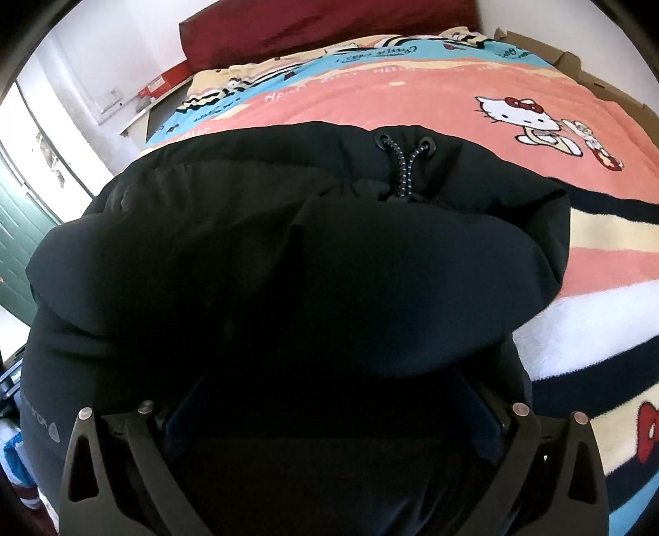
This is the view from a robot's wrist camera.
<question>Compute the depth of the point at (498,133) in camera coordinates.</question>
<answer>about 22.3 centimetres</answer>
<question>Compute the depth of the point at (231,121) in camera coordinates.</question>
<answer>about 45.8 centimetres</answer>
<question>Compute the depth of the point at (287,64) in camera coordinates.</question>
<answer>about 72.8 centimetres</answer>
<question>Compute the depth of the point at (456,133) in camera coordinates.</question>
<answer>about 23.9 centimetres</answer>
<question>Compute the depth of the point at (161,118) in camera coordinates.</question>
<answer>about 84.1 centimetres</answer>
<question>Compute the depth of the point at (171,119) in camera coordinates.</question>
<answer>about 74.7 centimetres</answer>
